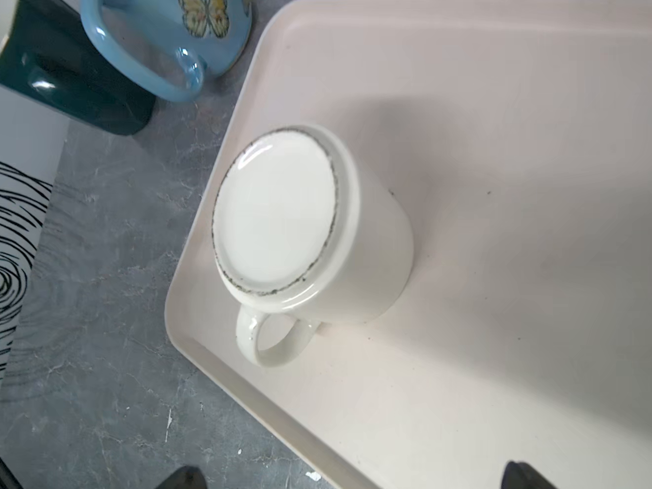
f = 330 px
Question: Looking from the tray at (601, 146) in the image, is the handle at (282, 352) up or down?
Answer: down

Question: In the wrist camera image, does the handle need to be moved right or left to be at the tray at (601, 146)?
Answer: right

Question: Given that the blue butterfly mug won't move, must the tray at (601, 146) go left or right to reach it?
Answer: left

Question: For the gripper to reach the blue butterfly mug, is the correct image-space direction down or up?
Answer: up

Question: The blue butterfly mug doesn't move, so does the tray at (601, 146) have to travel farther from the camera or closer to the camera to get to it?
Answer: farther

